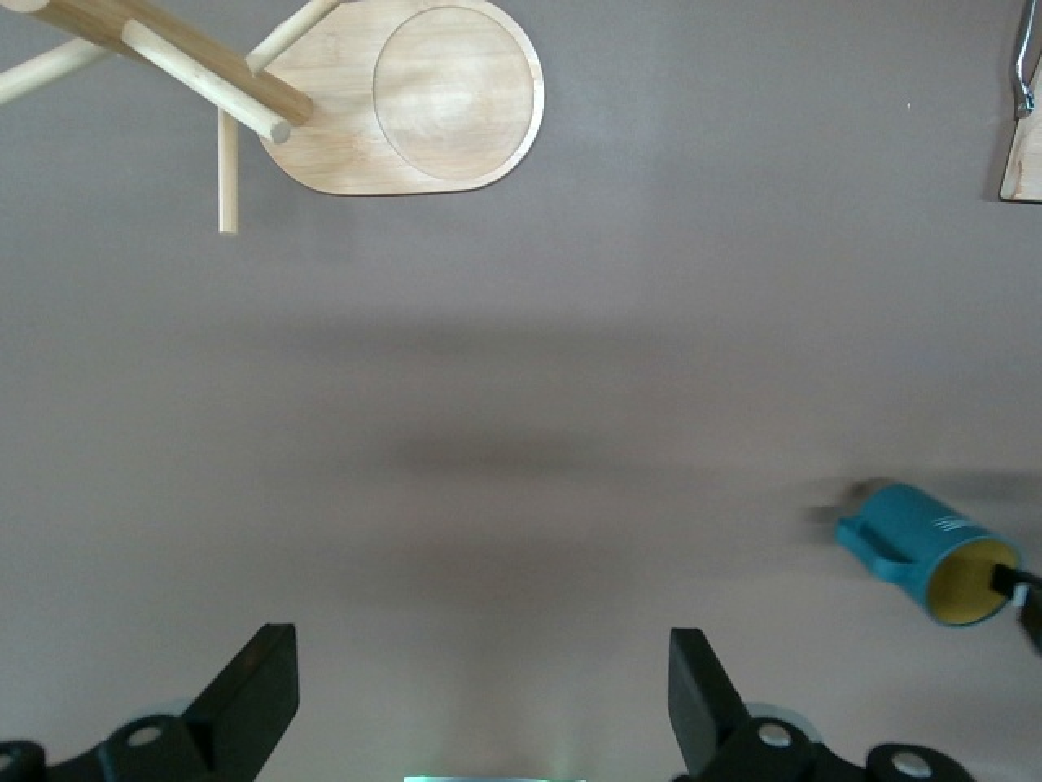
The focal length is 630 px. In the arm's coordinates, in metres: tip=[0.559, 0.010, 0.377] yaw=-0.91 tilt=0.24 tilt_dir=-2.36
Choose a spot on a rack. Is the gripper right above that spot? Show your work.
Rack: pixel (409, 98)
Going straight down, the gripper lands at: (499, 328)
Error right in the image ≈ -0.061 m
Error up in the image ≈ 0.175 m
Image right, in the arm's axes = (cos(yaw), sin(yaw)) = (cos(-0.91), sin(-0.91)) = (0.614, -0.790)
Image up, in the arm's axes = (-sin(yaw), cos(yaw)) = (0.790, 0.614)
Move = error right * image right + error up * image up = -0.061 * (0.614, -0.790) + 0.175 * (0.790, 0.614) = (0.101, 0.156) m
Target = tip + move = (0.559, 0.010) + (0.101, 0.156) = (0.660, 0.166) m
Distance to move = sqrt(0.101^2 + 0.156^2) = 0.186 m
Lined up (within 0.02 m)? 0.186 >= 0.02, so no
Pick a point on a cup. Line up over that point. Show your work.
Cup: pixel (928, 546)
Going straight down, the gripper lands at: (499, 328)
Error right in the image ≈ 0.315 m
Error up in the image ≈ -0.147 m
Image right, in the arm's axes = (cos(yaw), sin(yaw)) = (cos(-0.91), sin(-0.91)) = (0.614, -0.790)
Image up, in the arm's axes = (-sin(yaw), cos(yaw)) = (0.790, 0.614)
Move = error right * image right + error up * image up = 0.315 * (0.614, -0.790) + (-0.147) * (0.790, 0.614) = (0.077, -0.339) m
Target = tip + move = (0.559, 0.010) + (0.077, -0.339) = (0.636, -0.329) m
Distance to move = sqrt(0.077^2 + (-0.339)^2) = 0.348 m
Lined up before moving (within 0.02 m)? 0.348 >= 0.02, so no
